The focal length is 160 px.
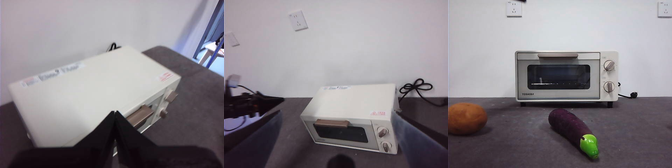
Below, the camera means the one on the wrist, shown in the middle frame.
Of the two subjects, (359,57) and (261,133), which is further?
(359,57)

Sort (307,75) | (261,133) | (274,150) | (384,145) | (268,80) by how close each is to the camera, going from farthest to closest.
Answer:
(268,80), (307,75), (274,150), (384,145), (261,133)

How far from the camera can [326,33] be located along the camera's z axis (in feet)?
2.682

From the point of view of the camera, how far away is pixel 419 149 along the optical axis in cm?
9.7

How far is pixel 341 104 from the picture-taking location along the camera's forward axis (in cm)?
62.9

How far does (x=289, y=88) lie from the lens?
115.7cm

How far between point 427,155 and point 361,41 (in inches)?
28.97

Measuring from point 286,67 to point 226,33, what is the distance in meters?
0.468

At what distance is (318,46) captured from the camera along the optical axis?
883 millimetres

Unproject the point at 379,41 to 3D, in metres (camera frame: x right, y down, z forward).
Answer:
(0.190, -0.201, 0.750)

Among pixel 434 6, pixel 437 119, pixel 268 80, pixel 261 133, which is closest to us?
pixel 261 133

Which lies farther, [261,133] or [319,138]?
[319,138]

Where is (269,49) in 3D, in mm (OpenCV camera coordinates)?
(-443, -216, 1011)

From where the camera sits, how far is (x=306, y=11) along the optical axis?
78.8cm

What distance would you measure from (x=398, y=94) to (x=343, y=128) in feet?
1.320

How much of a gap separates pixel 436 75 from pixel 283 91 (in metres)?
0.992

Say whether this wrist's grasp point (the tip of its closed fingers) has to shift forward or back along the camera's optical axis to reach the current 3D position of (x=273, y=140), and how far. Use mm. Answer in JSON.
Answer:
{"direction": "back", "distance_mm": 22}

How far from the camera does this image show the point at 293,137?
0.833 meters

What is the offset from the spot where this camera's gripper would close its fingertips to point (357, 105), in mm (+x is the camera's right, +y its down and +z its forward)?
(70, 58, 460)

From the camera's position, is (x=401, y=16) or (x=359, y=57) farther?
(x=359, y=57)

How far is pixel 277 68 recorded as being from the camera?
108.5 cm

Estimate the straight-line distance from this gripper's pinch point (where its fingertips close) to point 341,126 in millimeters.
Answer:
437

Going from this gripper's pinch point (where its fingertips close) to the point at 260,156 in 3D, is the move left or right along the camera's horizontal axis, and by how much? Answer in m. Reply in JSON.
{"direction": "left", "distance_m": 0.048}

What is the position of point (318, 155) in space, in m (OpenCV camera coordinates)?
(-0.087, 0.317, 0.698)

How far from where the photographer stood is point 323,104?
666mm

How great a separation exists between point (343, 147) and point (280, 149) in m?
0.327

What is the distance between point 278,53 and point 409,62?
0.768 meters
